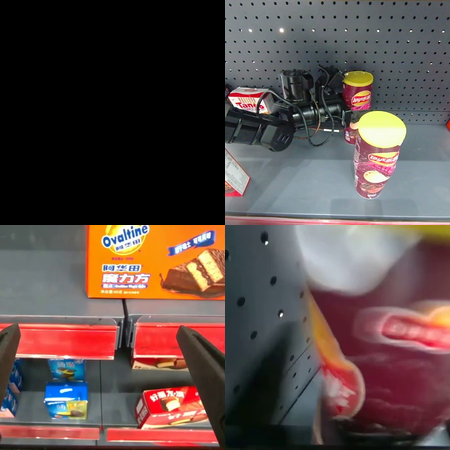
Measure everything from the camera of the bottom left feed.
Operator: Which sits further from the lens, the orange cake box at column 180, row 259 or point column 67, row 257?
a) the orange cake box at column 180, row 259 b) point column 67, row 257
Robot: b
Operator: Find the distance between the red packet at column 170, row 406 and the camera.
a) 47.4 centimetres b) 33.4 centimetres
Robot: a
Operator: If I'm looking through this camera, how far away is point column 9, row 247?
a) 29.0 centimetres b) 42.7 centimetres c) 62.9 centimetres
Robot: a
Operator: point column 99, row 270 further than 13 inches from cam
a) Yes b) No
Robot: b
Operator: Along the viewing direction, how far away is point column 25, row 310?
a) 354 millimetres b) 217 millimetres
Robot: b
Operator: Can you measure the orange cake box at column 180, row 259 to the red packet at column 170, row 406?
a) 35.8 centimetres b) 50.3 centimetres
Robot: a
